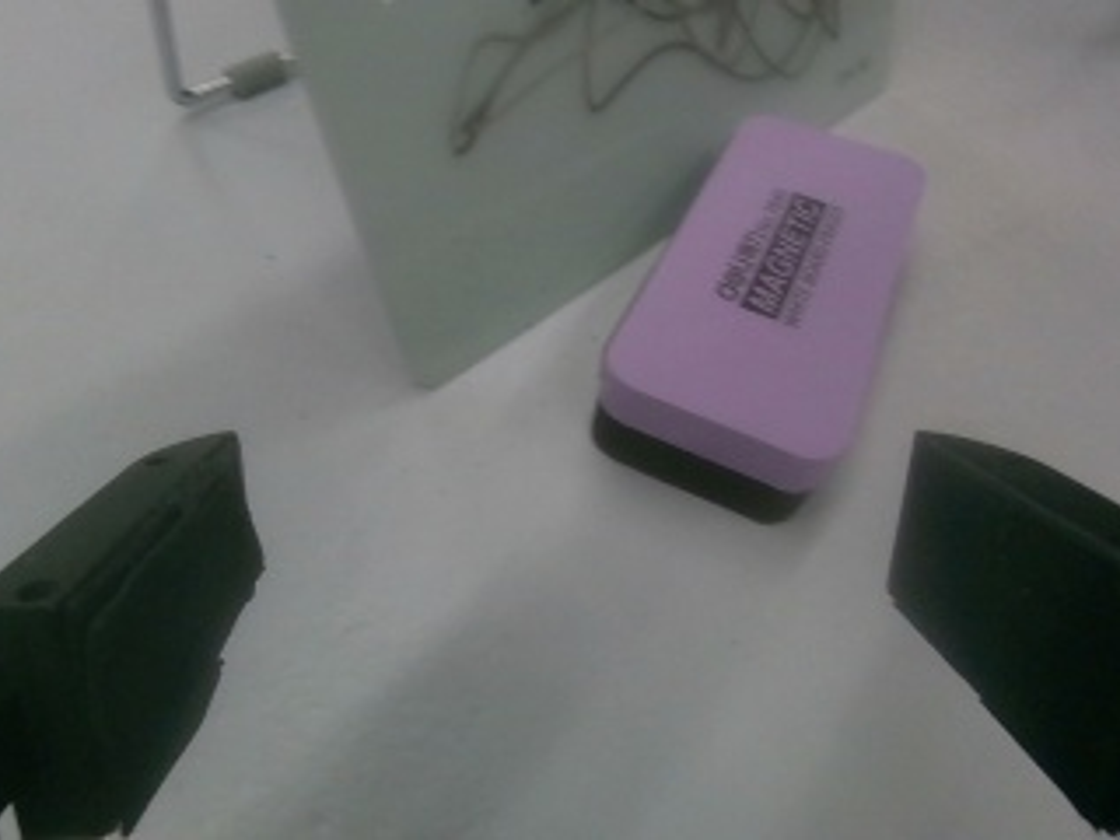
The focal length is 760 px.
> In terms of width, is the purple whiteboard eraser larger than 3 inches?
No
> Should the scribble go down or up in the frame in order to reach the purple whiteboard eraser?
Down
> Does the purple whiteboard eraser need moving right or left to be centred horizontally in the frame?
Left
